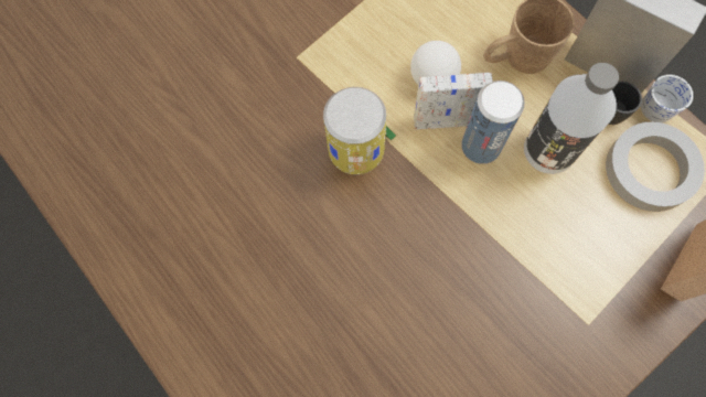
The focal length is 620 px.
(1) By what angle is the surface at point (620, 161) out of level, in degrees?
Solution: 0
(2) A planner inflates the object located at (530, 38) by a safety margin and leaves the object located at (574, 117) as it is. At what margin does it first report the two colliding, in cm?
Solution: 7.3
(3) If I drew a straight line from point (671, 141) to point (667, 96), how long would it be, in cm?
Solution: 7.8
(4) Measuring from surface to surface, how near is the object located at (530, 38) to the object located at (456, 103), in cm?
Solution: 5.9
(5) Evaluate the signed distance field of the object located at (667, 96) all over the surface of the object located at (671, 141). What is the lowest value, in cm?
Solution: 1.1
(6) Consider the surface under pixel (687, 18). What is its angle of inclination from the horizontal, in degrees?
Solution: 0
